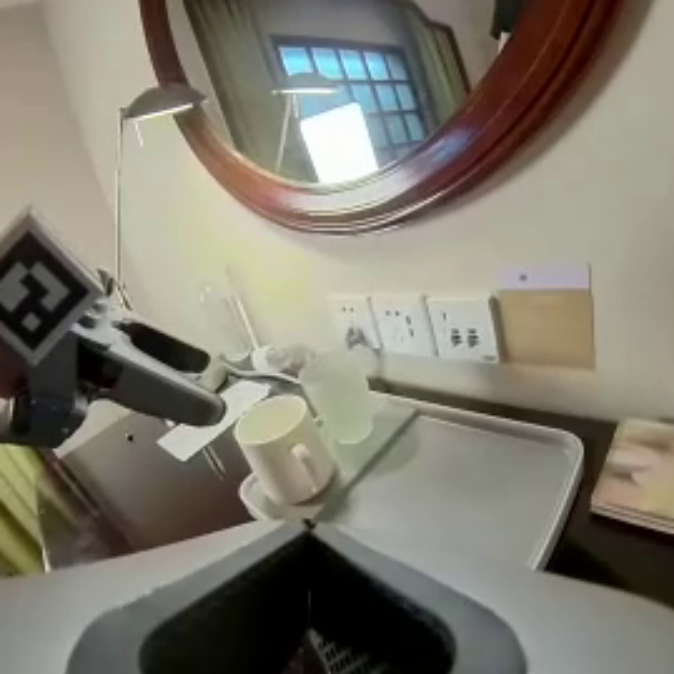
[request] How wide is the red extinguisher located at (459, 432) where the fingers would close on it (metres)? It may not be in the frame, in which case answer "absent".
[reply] absent
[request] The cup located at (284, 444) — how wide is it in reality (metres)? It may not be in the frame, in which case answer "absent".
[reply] Around 0.080 metres across.
